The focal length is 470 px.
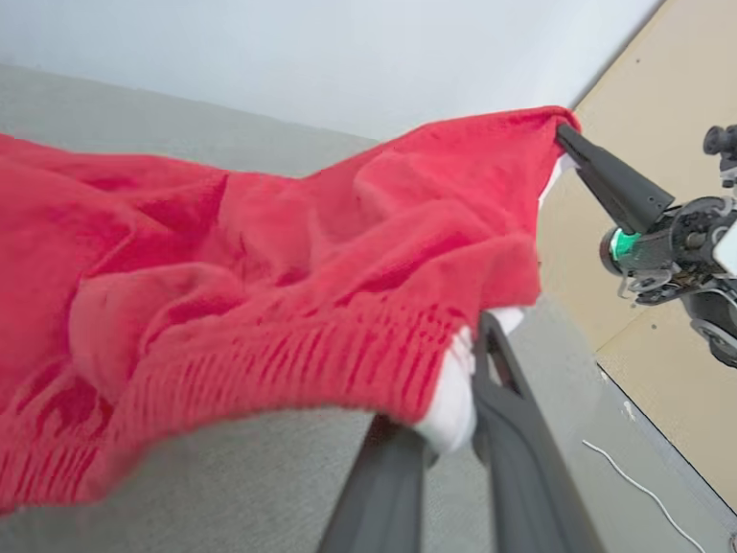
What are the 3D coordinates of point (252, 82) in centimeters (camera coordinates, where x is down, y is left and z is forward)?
(-28.5, 17.0, 71.0)

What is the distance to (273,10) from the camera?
0.643 meters

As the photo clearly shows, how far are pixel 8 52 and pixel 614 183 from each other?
610 millimetres

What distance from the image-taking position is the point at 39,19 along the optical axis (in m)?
0.516

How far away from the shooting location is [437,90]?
95.2 centimetres

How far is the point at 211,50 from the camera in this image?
642 millimetres

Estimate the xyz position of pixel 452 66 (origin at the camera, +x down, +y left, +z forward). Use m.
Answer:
(-0.425, -0.166, 0.921)

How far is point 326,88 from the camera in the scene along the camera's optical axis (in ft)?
2.604

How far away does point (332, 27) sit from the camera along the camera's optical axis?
712 millimetres

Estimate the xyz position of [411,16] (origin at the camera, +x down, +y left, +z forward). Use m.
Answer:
(-0.439, -0.069, 0.773)

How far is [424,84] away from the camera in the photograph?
3.027 feet

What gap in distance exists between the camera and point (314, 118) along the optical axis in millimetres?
832

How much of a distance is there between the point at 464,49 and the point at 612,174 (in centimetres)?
74.8

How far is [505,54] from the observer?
3.196 ft

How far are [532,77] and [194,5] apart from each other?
2.672ft

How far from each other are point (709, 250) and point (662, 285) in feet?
0.147
